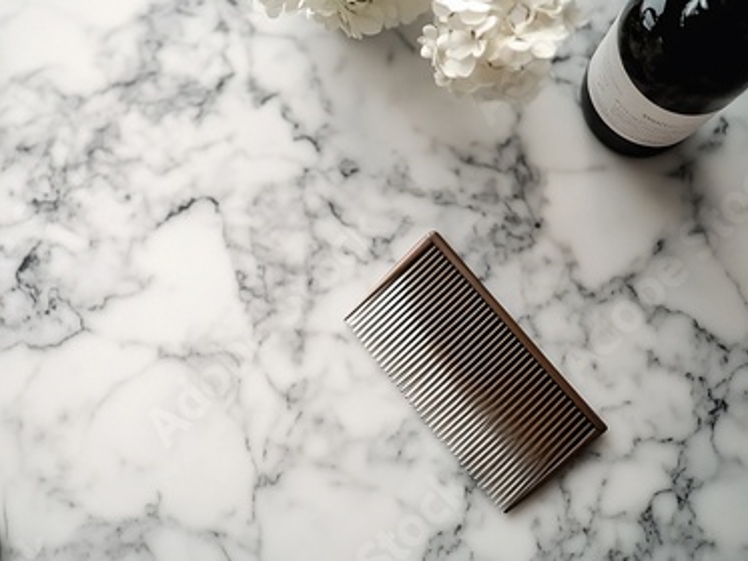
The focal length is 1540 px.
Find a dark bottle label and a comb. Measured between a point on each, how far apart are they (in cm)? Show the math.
Dark bottle label: pixel (632, 101), depth ≈ 51.6 cm
Comb: pixel (472, 373), depth ≈ 54.9 cm
Offset across the image ≈ 10.6 cm
Depth offset = 54.9 − 51.6 = 3.3 cm
Distance = √(offset across the image² + depth offset²) = √(10.6² + 3.3²) = 11.1 cm
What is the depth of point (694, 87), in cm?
49.8
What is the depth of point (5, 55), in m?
0.575
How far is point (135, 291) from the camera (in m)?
0.560
